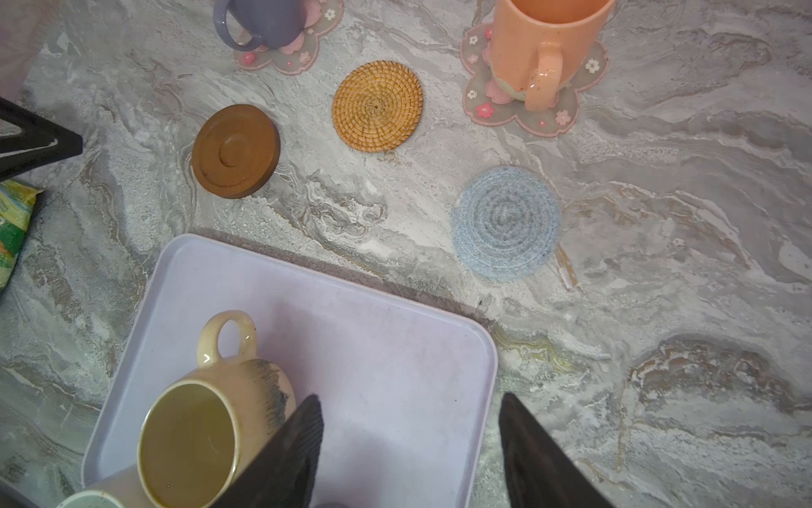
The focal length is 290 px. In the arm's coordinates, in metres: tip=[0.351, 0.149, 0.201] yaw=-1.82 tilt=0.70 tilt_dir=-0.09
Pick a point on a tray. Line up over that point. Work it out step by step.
Tray: pixel (396, 362)
Where the gripper would land: (432, 352)
Offset right in the image: about -0.036 m
Offset up in the image: about -0.009 m
Image right, in the arm's axes = (cos(yaw), sin(yaw)) = (cos(-1.82), sin(-1.82)) = (-0.247, -0.969)
Image up, in the arm's axes = (-sin(yaw), cos(yaw)) = (0.969, -0.247)
Move = offset right * image right + offset up * image up = -0.036 * (-0.247, -0.969) + (-0.009) * (0.969, -0.247) = (0.000, 0.037) m
Goal = tip + move = (0.351, 0.149) + (0.000, 0.037) = (0.351, 0.186) m
Distance to move = sqrt(0.000^2 + 0.037^2) = 0.037 m
Lined up already (within 0.02 m)? 0.037 >= 0.02, so no
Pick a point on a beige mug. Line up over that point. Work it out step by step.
Beige mug: pixel (249, 401)
Where the gripper would land: (432, 352)
Offset right in the image: about -0.136 m
Offset up in the image: about -0.029 m
Image right, in the arm's axes = (cos(yaw), sin(yaw)) = (cos(-1.82), sin(-1.82)) = (-0.247, -0.969)
Image up, in the arm's axes = (-sin(yaw), cos(yaw)) = (0.969, -0.247)
Move = offset right * image right + offset up * image up = -0.136 * (-0.247, -0.969) + (-0.029) * (0.969, -0.247) = (0.005, 0.139) m
Goal = tip + move = (0.351, 0.149) + (0.005, 0.139) = (0.356, 0.288) m
Distance to move = sqrt(0.005^2 + 0.139^2) = 0.139 m
Lined up already (within 0.02 m)? 0.139 >= 0.02, so no
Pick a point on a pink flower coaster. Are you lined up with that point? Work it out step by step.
Pink flower coaster: pixel (489, 104)
Where the gripper would land: (432, 352)
Offset right in the image: about 0.065 m
Offset up in the image: about 0.243 m
Image right, in the arm's axes = (cos(yaw), sin(yaw)) = (cos(-1.82), sin(-1.82)) = (-0.247, -0.969)
Image up, in the arm's axes = (-sin(yaw), cos(yaw)) = (0.969, -0.247)
Move = offset right * image right + offset up * image up = 0.065 * (-0.247, -0.969) + 0.243 * (0.969, -0.247) = (0.219, -0.123) m
Goal = tip + move = (0.351, 0.149) + (0.219, -0.123) = (0.570, 0.026) m
Distance to move = sqrt(0.219^2 + (-0.123)^2) = 0.251 m
Lined up (within 0.02 m)? 0.251 >= 0.02, so no
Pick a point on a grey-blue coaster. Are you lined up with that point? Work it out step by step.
Grey-blue coaster: pixel (506, 217)
Where the gripper would land: (432, 352)
Offset right in the image: about 0.075 m
Offset up in the image: about 0.122 m
Image right, in the arm's axes = (cos(yaw), sin(yaw)) = (cos(-1.82), sin(-1.82)) = (-0.247, -0.969)
Image up, in the arm's axes = (-sin(yaw), cos(yaw)) = (0.969, -0.247)
Move = offset right * image right + offset up * image up = 0.075 * (-0.247, -0.969) + 0.122 * (0.969, -0.247) = (0.100, -0.103) m
Goal = tip + move = (0.351, 0.149) + (0.100, -0.103) = (0.451, 0.046) m
Distance to move = sqrt(0.100^2 + (-0.103)^2) = 0.144 m
Lined up (within 0.02 m)? 0.144 >= 0.02, so no
